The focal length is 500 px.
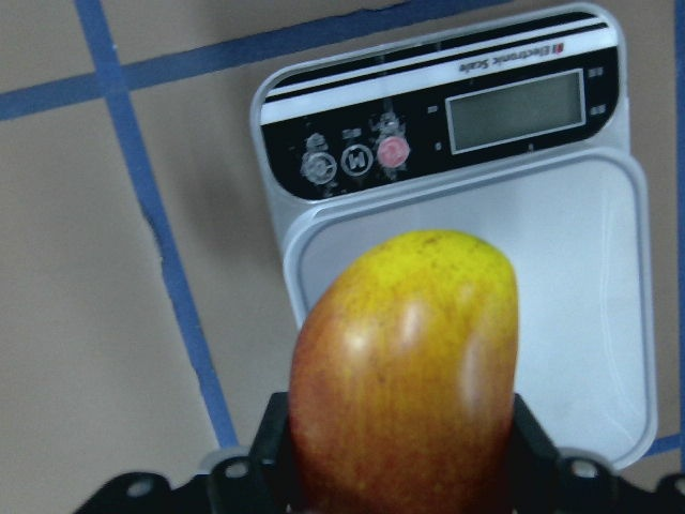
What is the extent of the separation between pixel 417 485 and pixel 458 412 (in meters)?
0.019

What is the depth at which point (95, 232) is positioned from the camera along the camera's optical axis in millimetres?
227

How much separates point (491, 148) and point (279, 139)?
92mm

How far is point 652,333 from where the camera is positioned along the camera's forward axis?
0.772 ft

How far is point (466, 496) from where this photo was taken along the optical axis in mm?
120

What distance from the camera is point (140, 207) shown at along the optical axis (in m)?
0.225

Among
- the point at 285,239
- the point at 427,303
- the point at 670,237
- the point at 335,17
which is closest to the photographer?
the point at 427,303

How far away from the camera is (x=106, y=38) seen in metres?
0.203

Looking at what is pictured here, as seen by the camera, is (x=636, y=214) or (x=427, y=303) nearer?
(x=427, y=303)

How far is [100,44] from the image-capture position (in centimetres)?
20.3

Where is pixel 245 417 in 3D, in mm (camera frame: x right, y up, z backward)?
(-56, -85, -264)

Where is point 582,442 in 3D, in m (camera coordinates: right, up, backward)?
(0.115, -0.093, -0.249)

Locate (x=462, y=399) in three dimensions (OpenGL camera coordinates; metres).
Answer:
(0.026, -0.034, -0.119)

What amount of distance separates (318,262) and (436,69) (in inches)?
3.75

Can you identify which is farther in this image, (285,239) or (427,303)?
(285,239)

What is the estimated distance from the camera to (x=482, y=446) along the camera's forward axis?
12.2cm

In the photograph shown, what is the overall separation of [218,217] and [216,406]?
101 mm

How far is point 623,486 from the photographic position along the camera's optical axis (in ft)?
0.327

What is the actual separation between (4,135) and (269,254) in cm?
12.2

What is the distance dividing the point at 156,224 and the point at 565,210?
0.596ft

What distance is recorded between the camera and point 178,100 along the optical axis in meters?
0.213

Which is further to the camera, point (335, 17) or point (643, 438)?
point (643, 438)

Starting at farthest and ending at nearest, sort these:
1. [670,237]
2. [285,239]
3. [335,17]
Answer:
[670,237] → [285,239] → [335,17]
